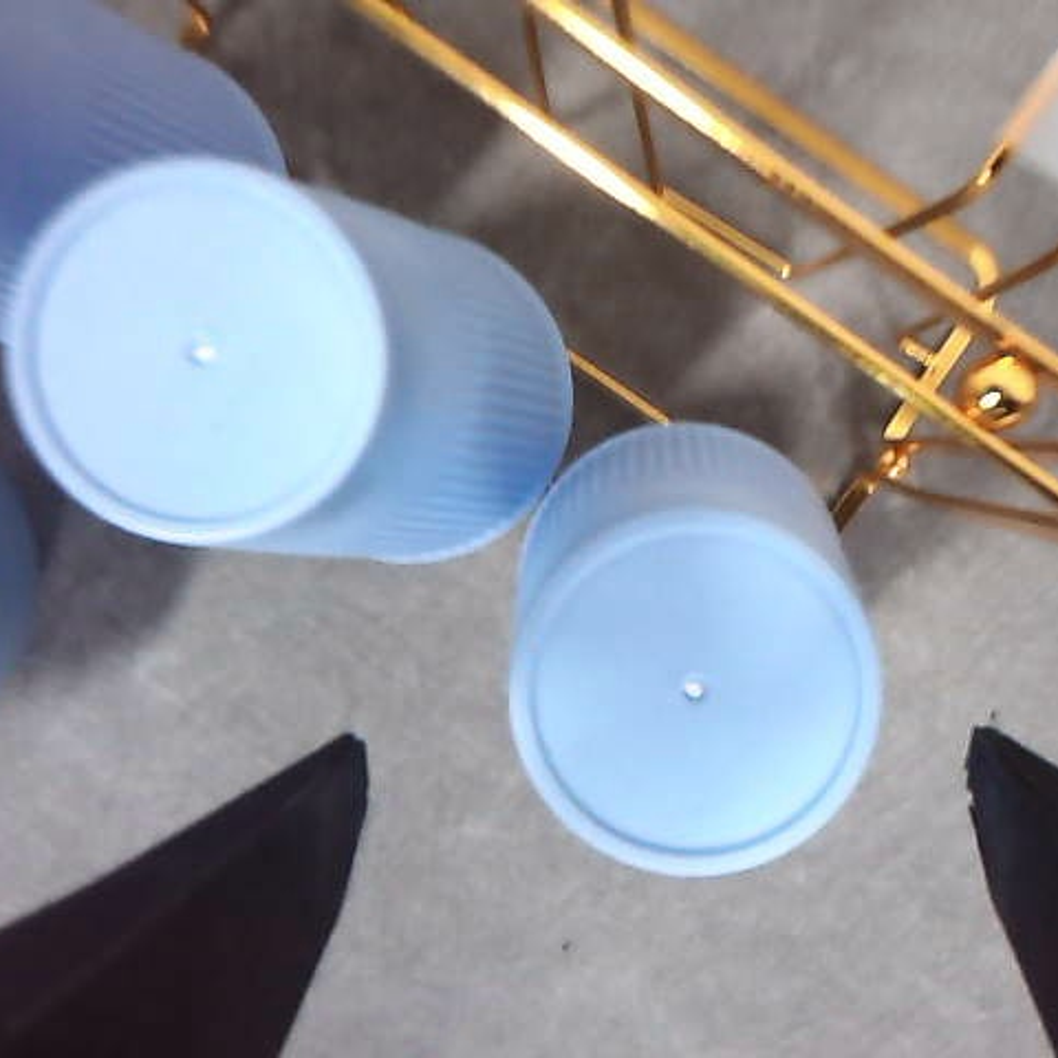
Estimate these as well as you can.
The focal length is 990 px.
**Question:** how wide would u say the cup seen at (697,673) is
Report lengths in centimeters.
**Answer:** approximately 5.4cm

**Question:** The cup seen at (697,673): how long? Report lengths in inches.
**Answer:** approximately 3.0in

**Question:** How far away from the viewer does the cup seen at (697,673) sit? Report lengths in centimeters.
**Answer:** approximately 14.9cm

